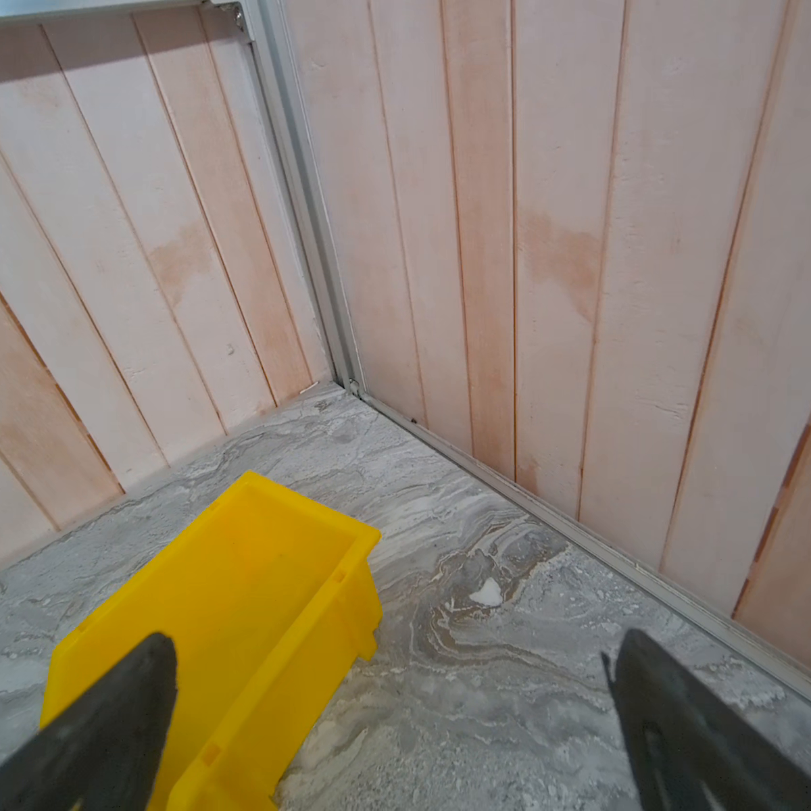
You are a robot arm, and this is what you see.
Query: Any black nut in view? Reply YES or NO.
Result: NO.
